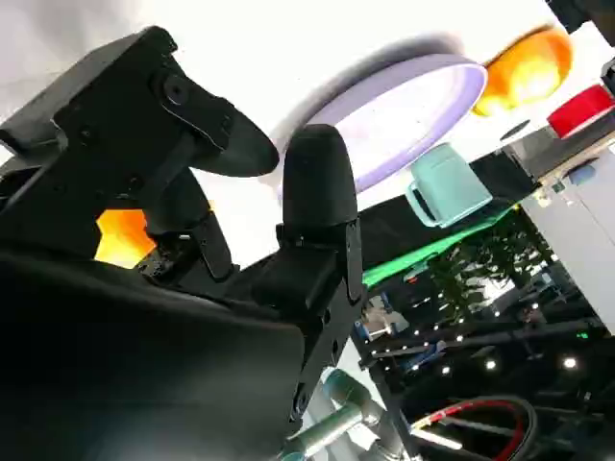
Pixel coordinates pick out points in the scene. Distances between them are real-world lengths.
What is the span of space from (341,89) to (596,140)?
6.138 feet

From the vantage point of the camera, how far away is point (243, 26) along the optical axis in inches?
6.34

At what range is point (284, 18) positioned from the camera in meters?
0.169

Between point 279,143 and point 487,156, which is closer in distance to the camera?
point 279,143

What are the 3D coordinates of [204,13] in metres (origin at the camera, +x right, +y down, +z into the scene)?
(-0.041, -0.087, 0.147)

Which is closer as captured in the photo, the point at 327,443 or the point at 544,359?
the point at 327,443

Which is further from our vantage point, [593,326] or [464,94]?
[593,326]

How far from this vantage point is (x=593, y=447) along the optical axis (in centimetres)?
302.0

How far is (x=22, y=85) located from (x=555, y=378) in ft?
16.201

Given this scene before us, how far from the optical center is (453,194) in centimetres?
48.3

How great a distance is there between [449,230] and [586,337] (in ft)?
13.079

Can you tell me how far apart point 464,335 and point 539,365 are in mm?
835

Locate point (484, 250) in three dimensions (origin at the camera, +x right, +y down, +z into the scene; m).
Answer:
(1.856, 0.170, 3.939)

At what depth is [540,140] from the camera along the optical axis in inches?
72.05

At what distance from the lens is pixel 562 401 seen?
11.951 feet

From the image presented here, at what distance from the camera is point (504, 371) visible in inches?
169.89

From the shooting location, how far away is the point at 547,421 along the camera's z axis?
3531mm
